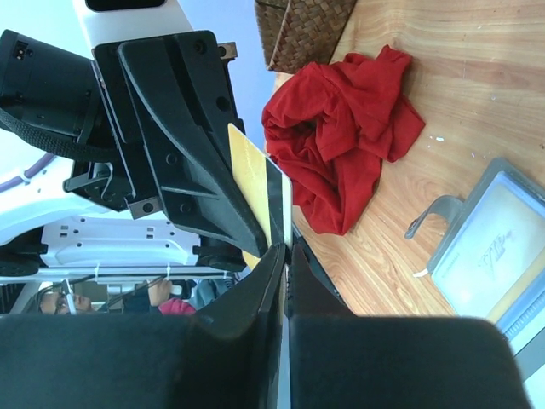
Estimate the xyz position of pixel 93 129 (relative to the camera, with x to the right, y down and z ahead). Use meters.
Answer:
(-0.125, -0.052, 0.266)

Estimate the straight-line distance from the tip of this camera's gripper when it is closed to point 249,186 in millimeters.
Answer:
34

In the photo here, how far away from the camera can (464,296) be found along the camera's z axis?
23.7cm

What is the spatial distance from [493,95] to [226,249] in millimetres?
401

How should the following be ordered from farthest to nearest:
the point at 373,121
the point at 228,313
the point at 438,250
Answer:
1. the point at 373,121
2. the point at 438,250
3. the point at 228,313

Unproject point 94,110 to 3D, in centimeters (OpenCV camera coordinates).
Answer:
(-12.0, -6.4, 25.5)

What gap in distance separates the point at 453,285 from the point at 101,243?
427 mm

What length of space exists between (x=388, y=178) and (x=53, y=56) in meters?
0.282

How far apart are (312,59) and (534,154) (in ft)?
1.114

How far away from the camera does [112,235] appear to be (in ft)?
1.655

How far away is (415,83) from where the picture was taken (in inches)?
12.38

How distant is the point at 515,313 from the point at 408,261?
116 millimetres

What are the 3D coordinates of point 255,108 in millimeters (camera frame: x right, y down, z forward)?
(-34, -206, 793)

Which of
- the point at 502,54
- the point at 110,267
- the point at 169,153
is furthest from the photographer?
the point at 110,267

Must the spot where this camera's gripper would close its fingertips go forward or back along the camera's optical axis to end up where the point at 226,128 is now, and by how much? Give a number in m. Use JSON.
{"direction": "forward", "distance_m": 0.043}

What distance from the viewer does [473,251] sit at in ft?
0.760

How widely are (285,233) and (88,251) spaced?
42.3 cm

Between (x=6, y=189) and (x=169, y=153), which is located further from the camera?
(x=6, y=189)

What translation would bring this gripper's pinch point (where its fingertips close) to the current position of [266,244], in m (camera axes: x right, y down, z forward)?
(-0.009, -0.001, 0.016)

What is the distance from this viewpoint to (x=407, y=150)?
12.57 inches

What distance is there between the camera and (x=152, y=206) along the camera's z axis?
8.90 inches

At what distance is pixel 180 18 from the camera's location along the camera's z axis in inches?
8.21

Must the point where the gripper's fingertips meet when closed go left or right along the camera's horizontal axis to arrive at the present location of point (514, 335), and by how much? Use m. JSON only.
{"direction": "right", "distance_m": 0.132}

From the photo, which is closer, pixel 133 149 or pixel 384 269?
pixel 133 149

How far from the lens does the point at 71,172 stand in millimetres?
334

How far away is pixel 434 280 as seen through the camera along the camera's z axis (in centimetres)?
26.5

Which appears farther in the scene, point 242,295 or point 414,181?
point 414,181
